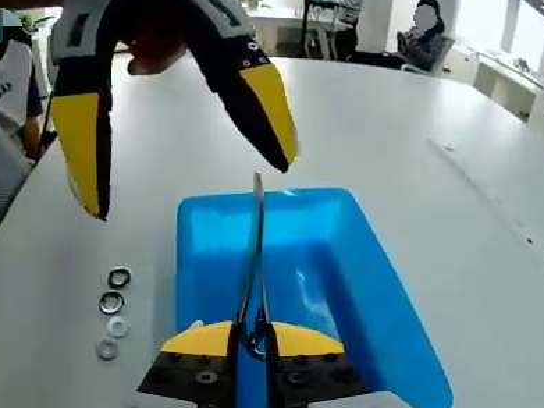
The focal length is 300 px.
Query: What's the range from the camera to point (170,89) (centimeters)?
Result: 49.0 centimeters.
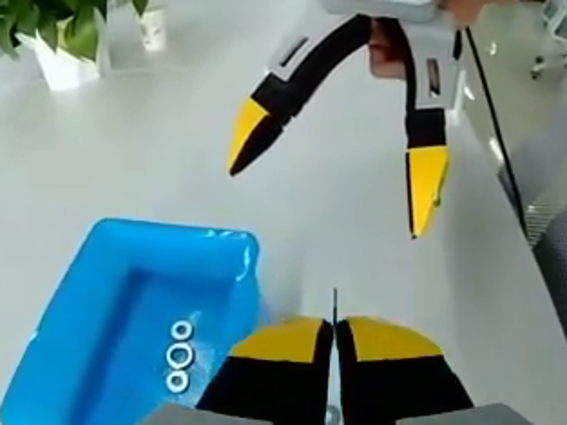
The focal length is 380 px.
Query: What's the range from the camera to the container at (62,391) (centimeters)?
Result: 19.4 centimeters.
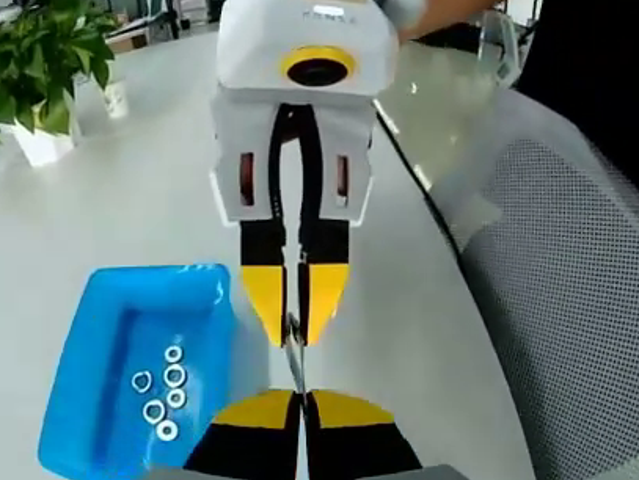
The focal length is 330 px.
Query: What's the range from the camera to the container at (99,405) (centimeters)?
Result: 18.8 centimeters.
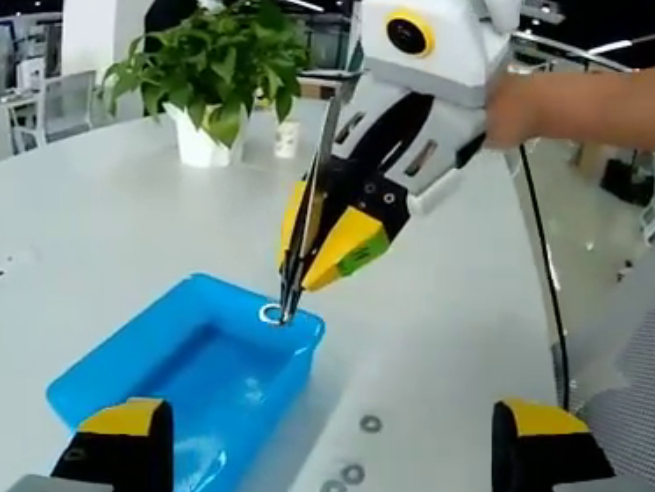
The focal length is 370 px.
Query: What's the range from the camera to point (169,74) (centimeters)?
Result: 55.2 centimeters.
